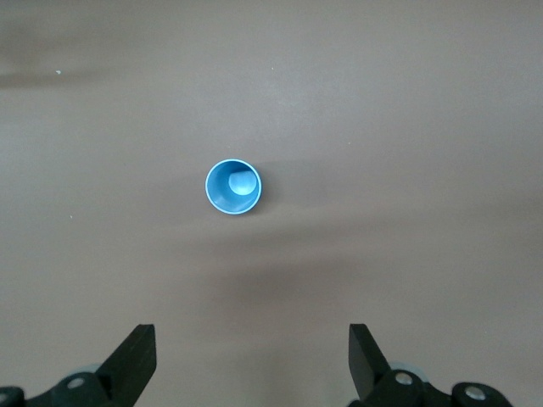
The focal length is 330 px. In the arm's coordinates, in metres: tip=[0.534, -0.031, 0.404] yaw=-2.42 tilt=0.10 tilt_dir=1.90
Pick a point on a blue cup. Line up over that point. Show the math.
Blue cup: at (232, 181)
Going straight down, the gripper lands at: (277, 200)
Offset right in the image ≈ -0.076 m
Offset up in the image ≈ 0.033 m
Image right, in the arm's axes = (cos(yaw), sin(yaw)) = (cos(-2.42), sin(-2.42)) = (-0.751, -0.661)
Image up, in the arm's axes = (-sin(yaw), cos(yaw)) = (0.661, -0.751)
Move = offset right × image right + offset up × image up = -0.076 × (-0.751, -0.661) + 0.033 × (0.661, -0.751) = (0.079, 0.025) m
Target = tip + move = (0.534, -0.031) + (0.079, 0.025) = (0.613, -0.006) m
Length of the move = √(0.079² + 0.025²) = 0.083 m
Lined up before moving (within 0.02 m)? 0.083 ≥ 0.02, so no
